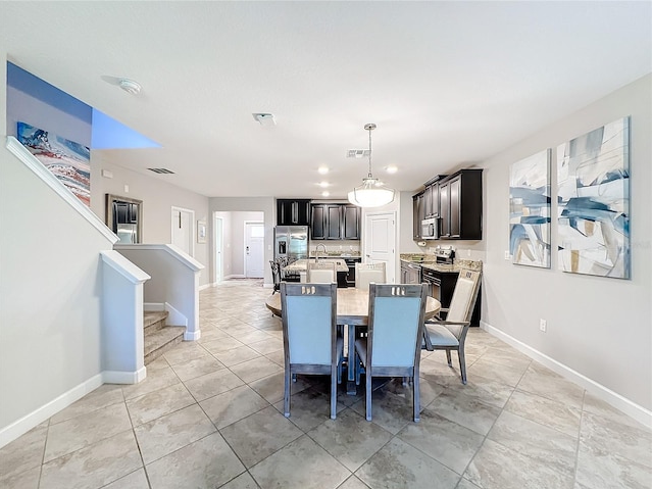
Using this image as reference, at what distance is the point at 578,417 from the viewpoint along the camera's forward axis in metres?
1.97

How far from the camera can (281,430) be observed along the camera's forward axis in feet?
5.96

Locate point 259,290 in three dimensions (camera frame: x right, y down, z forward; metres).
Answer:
(-1.75, 1.21, 7.06)

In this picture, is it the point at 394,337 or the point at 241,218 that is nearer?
the point at 394,337

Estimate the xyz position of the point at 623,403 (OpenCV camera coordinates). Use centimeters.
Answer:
(226, 121, 203)

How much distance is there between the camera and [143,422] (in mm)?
1903

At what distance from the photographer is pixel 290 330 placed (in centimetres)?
194

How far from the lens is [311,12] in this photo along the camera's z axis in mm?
1400

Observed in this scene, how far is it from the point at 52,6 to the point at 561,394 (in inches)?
169

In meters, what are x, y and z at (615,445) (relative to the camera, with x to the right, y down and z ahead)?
(1.83, 1.27, 1.69)

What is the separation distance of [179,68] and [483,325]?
4625 mm

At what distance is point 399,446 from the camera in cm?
167

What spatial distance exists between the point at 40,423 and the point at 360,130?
139 inches

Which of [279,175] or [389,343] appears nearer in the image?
[389,343]

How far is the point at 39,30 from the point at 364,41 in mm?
1862

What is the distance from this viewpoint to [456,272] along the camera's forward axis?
409 centimetres

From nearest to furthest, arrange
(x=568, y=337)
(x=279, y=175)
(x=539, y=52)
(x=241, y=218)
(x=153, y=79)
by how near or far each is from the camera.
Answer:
1. (x=539, y=52)
2. (x=153, y=79)
3. (x=568, y=337)
4. (x=279, y=175)
5. (x=241, y=218)

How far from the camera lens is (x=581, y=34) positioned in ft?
4.97

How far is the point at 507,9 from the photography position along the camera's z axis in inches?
53.5

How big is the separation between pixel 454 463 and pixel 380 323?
2.84ft

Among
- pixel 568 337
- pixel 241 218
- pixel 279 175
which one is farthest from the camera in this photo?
pixel 241 218

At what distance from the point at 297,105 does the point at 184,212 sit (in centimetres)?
502

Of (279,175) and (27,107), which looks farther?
(279,175)
